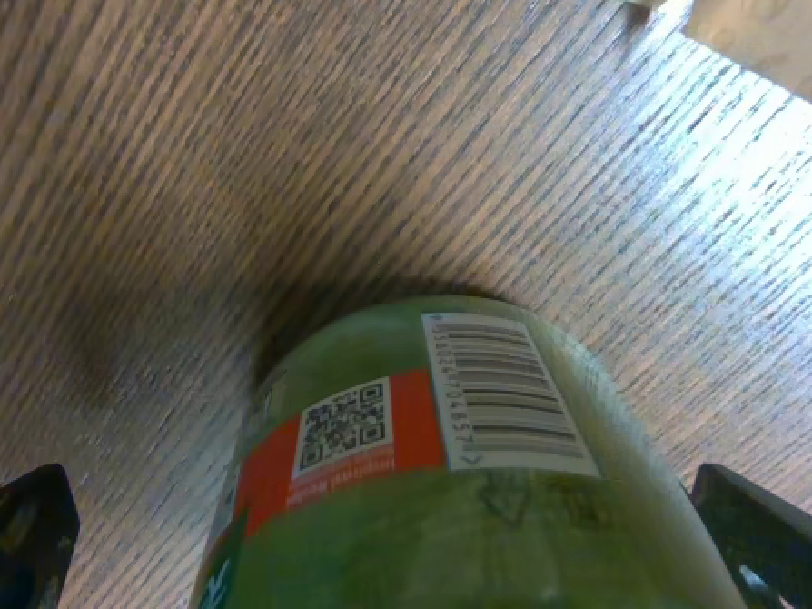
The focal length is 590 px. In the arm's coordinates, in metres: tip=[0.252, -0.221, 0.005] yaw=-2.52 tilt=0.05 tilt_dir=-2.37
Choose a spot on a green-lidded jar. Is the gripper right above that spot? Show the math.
Green-lidded jar: at (451, 480)
Going straight down, the gripper lands at: (383, 435)
Offset right in the image: about 0.005 m
Offset up in the image: about 0.030 m (measured in the arm's xy plane; from this camera angle, the point appears below the landing spot)
Image right, in the arm's axes = (cos(yaw), sin(yaw)) = (cos(-2.52), sin(-2.52)) = (-0.813, -0.582)
Image up, in the arm's axes = (-sin(yaw), cos(yaw)) = (0.582, -0.813)
Move = offset right * image right + offset up * image up = 0.005 * (-0.813, -0.582) + 0.030 * (0.582, -0.813) = (0.013, -0.027) m
Goal = tip + move = (0.252, -0.221) + (0.013, -0.027) = (0.265, -0.248) m
Length of the move = sqrt(0.013^2 + (-0.027)^2) = 0.030 m
Lined up (within 0.02 m)? 0.030 >= 0.02, so no
